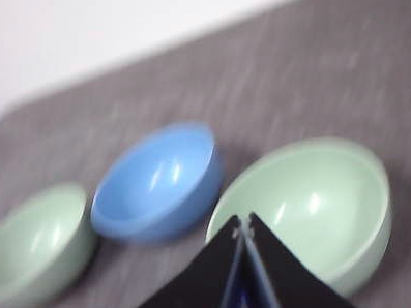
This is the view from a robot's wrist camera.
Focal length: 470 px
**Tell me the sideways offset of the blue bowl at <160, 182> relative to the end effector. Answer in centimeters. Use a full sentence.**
For the fingers to line up with the blue bowl at <160, 182>, the hand should shift 9.1 cm left.

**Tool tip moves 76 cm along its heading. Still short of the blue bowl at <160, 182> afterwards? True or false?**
False.

